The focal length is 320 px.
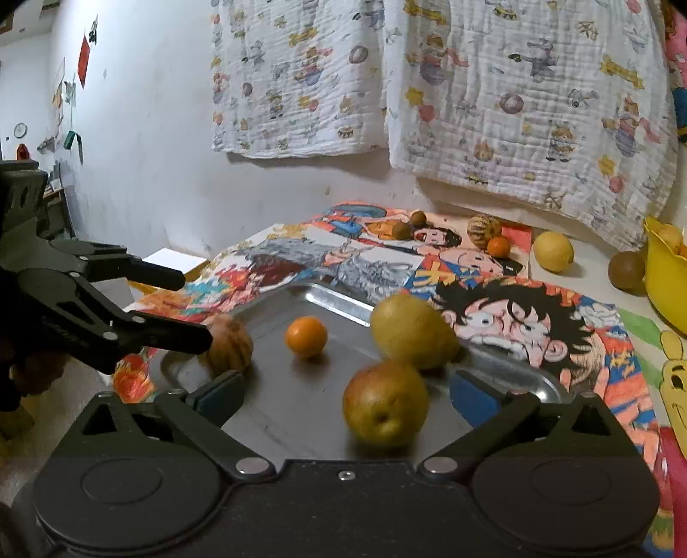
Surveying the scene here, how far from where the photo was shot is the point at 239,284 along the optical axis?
378 mm

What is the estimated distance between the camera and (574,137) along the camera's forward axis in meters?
0.330

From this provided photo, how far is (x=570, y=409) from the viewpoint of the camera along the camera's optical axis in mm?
70

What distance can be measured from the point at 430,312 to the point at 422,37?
417mm

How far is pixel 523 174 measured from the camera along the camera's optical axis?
0.405m

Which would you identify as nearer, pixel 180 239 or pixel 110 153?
pixel 180 239

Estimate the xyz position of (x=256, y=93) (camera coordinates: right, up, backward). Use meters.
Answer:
(-0.207, 0.457, -0.601)

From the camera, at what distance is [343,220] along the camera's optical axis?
1.775ft

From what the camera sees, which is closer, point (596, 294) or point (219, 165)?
point (596, 294)

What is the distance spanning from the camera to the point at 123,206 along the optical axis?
1.384 metres

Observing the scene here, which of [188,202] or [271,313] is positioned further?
[188,202]

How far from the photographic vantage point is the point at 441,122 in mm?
418

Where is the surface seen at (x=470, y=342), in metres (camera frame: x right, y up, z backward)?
(0.104, -0.040, -0.256)

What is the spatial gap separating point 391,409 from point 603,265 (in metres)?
0.460

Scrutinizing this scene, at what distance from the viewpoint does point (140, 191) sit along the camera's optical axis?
1183mm

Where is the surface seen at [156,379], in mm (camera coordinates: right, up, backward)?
(-155, -68, -221)

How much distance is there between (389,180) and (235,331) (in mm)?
440

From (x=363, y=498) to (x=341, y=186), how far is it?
0.636 metres

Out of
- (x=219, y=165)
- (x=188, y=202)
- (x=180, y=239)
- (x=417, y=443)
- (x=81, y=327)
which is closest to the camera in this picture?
(x=81, y=327)

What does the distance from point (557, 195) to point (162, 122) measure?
1.180 m

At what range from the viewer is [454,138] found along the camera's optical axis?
426 mm

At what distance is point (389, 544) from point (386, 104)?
0.581 metres

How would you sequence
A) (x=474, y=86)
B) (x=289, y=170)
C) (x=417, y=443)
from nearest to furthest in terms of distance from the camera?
1. (x=417, y=443)
2. (x=474, y=86)
3. (x=289, y=170)
